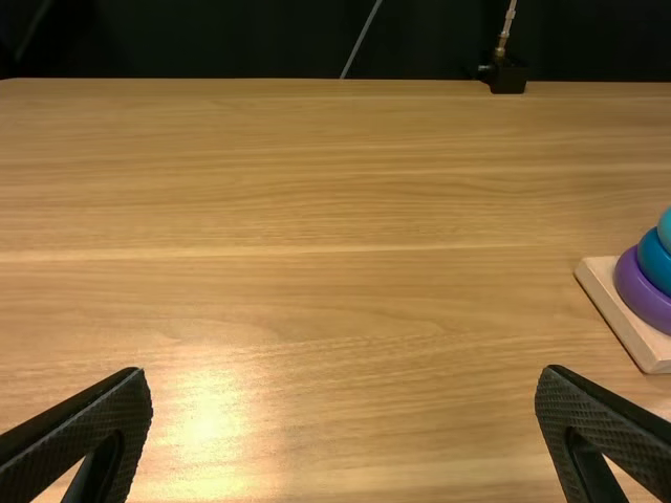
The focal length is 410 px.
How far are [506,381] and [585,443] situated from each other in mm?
181

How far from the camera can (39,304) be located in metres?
0.265

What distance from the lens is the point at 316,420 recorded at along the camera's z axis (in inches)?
8.42

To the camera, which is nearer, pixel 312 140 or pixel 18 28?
pixel 312 140

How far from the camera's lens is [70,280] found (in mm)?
281

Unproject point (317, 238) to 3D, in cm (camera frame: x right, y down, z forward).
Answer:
(-1.7, -0.9, 32.2)

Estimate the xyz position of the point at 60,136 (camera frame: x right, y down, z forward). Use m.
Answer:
(-0.295, -0.120, 0.429)

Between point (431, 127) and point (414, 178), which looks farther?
point (431, 127)

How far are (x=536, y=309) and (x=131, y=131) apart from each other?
0.430 metres

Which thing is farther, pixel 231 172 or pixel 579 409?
pixel 231 172

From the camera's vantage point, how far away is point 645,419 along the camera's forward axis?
6.3 centimetres

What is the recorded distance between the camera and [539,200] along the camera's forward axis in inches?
14.56

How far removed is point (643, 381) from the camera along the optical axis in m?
0.236

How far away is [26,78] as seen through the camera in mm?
541

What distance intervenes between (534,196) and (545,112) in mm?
205

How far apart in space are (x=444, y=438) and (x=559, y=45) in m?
0.611

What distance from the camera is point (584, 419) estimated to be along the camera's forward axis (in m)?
0.067
